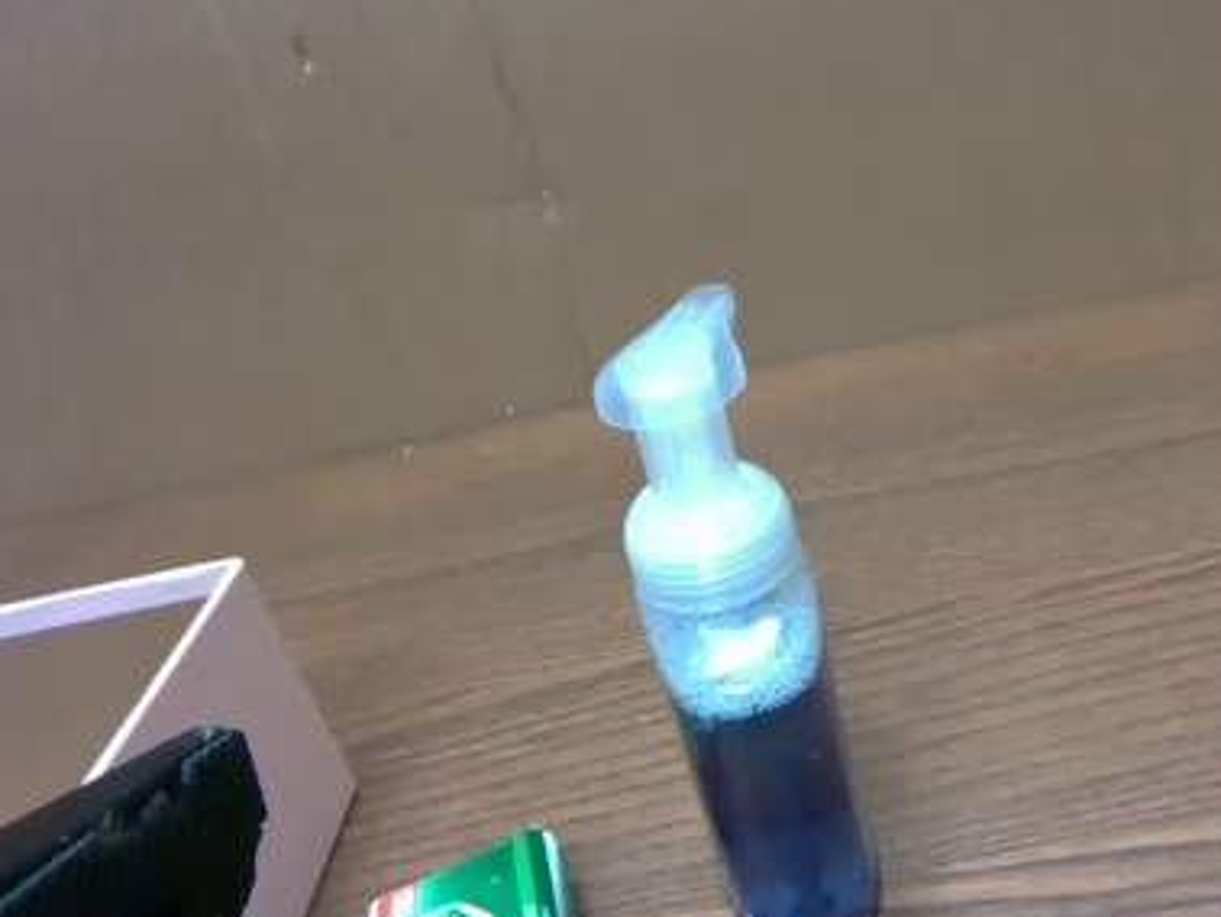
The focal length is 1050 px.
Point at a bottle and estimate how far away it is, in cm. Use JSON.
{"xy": [718, 556], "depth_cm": 23.8}
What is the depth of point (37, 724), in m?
0.365
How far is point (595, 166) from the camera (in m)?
0.572
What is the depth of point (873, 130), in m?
0.563
